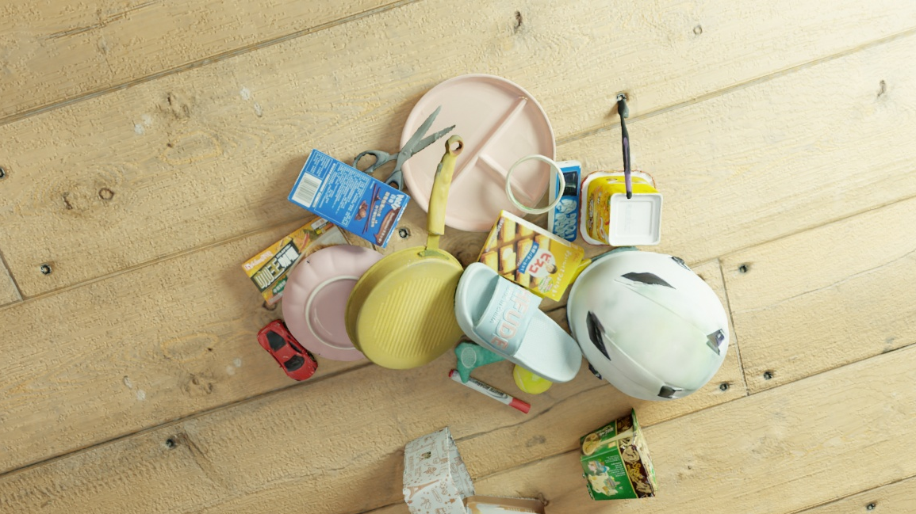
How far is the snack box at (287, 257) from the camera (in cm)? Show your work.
Edge pixels: (254, 284), (341, 230)
Real size across the line of sight ≈ 15.4 cm
Size in the image = √((341 - 254)² + (284 - 230)²) = 102 px
Focal length ≈ 730 px
Distance from the camera = focal length · real size / size in the image = 730 · 15.4 / 102 = 110.2 cm
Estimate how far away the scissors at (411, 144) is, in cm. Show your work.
Edge pixels: (352, 165), (454, 126)
Real size across the line of sight ≈ 15.8 cm
Size in the image = √((454 - 352)² + (165 - 126)²) = 109 px
Distance from the camera = focal length · real size / size in the image = 730 · 15.8 / 109 = 105.8 cm
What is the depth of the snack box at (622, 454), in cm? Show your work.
Edge pixels: (630, 411), (654, 495)
Real size across the line of sight ≈ 14.4 cm
Size in the image = √((654 - 630)² + (495 - 411)²) = 87 px
Distance from the camera = focal length · real size / size in the image = 730 · 14.4 / 87 = 120.8 cm
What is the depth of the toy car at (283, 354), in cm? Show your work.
Edge pixels: (264, 325), (310, 377)
Real size across the line of sight ≈ 10.7 cm
Size in the image = √((310 - 264)² + (377 - 325)²) = 69 px
Distance from the camera = focal length · real size / size in the image = 730 · 10.7 / 69 = 113.2 cm
